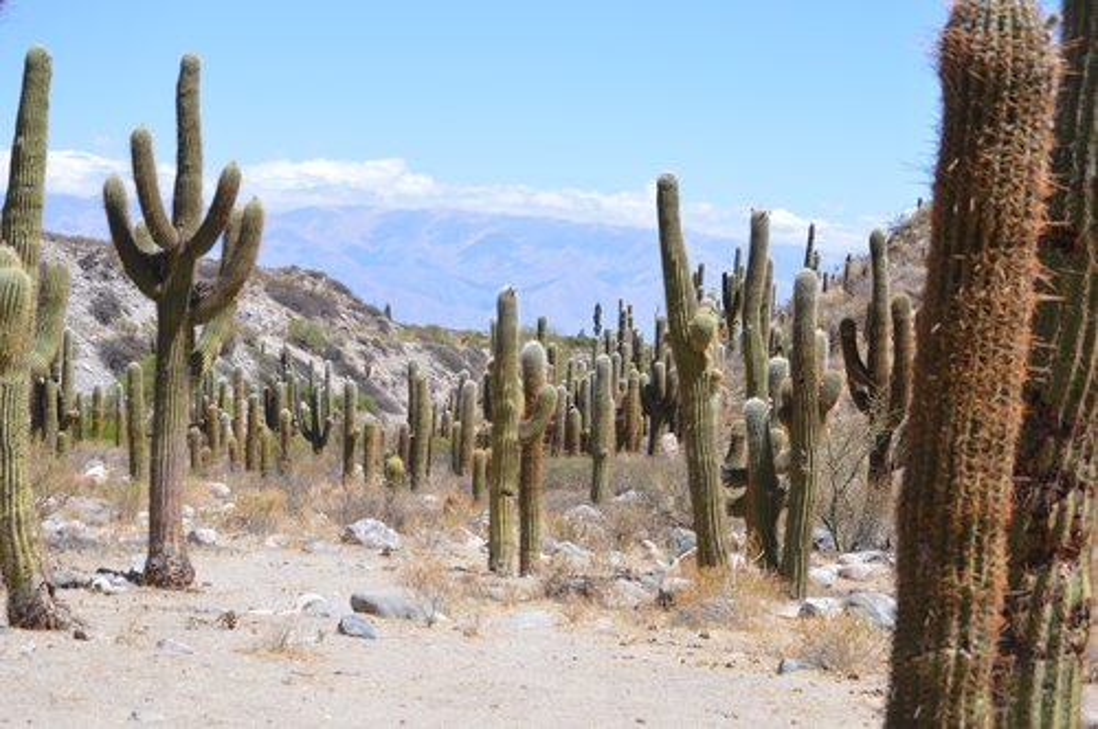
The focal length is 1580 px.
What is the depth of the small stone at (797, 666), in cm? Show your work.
Endpoints: (776, 671), (811, 664)
Physical span: about 25.4 cm
Span in the image = sqrt((811 - 776)^2 + (671 - 664)^2) = 36 px
Distance from the camera = focal length * physical span / span in the image = 1580 * 25.4 / 36 = 1114.8 cm
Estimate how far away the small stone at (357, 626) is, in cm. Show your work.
Endpoints: (337, 624), (376, 630)
Physical span: about 29.8 cm
Span in the image = sqrt((376 - 337)^2 + (630 - 624)^2) = 39 px
Distance from the camera = focal length * physical span / span in the image = 1580 * 29.8 / 39 = 1207.3 cm
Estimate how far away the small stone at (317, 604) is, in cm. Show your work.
Endpoints: (297, 600), (335, 609)
Physical span: about 31.6 cm
Span in the image = sqrt((335 - 297)^2 + (609 - 600)^2) = 39 px
Distance from the camera = focal length * physical span / span in the image = 1580 * 31.6 / 39 = 1280.2 cm
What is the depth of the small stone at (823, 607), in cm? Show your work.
Endpoints: (799, 607), (842, 607)
Physical span: about 36.1 cm
Span in the image = 842 - 799 = 43 px
Distance from the camera = focal length * physical span / span in the image = 1580 * 36.1 / 43 = 1326.5 cm
